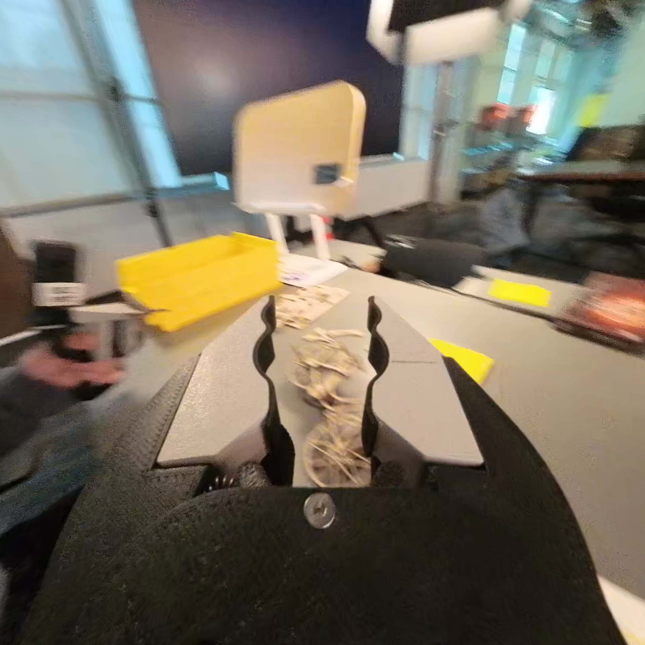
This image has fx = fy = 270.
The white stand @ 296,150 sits 0.593m from the camera.
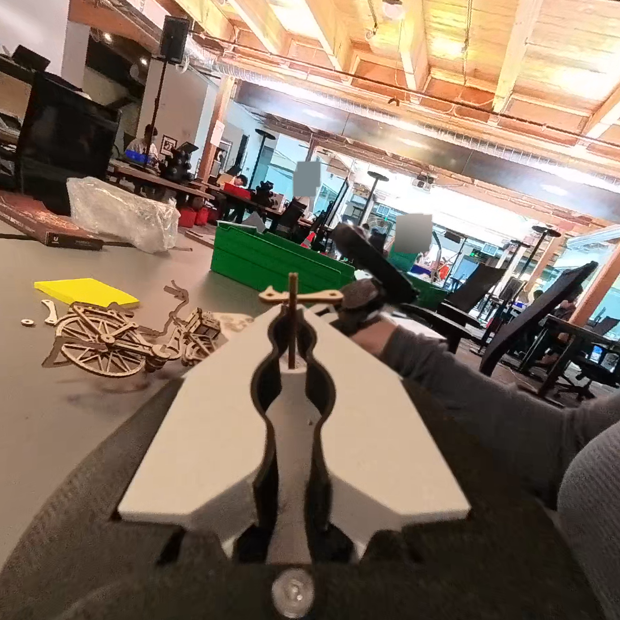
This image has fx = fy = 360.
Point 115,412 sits 0.252m from the camera.
